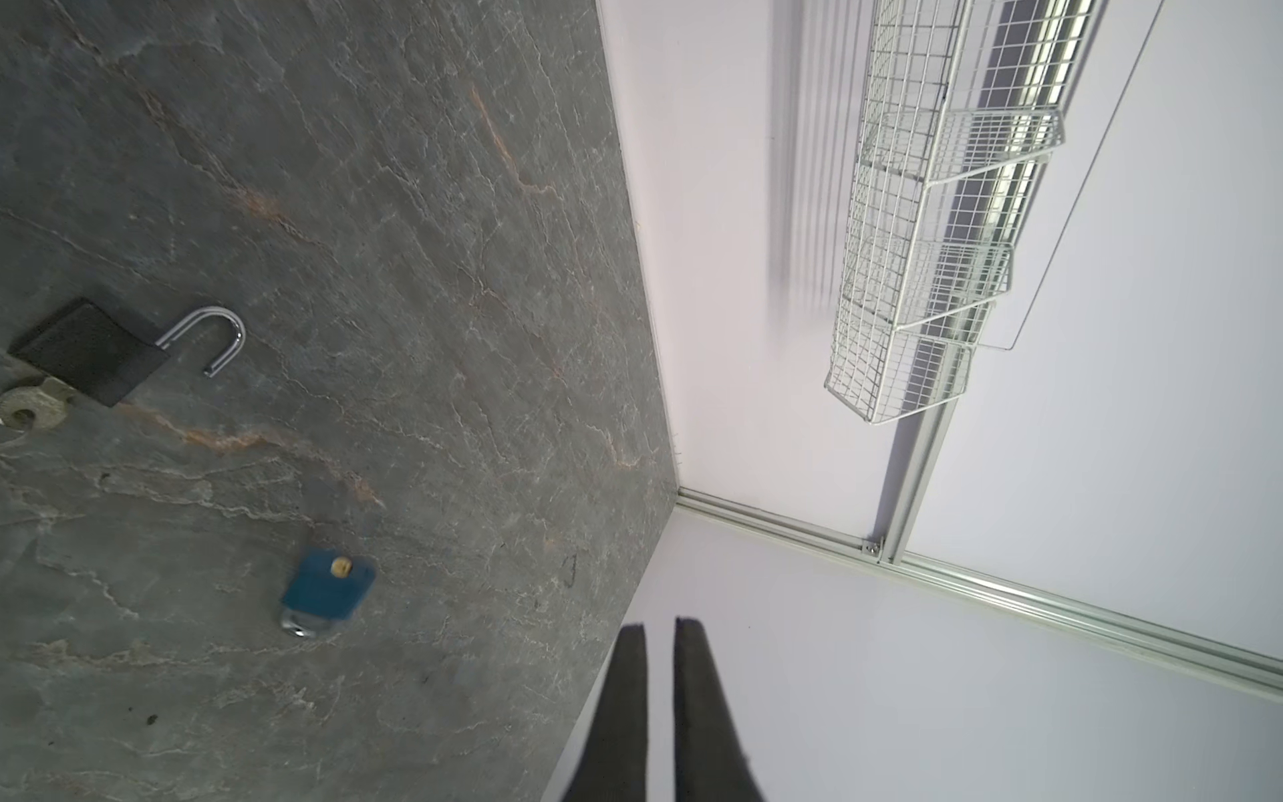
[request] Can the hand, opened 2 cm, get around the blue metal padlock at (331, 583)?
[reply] No
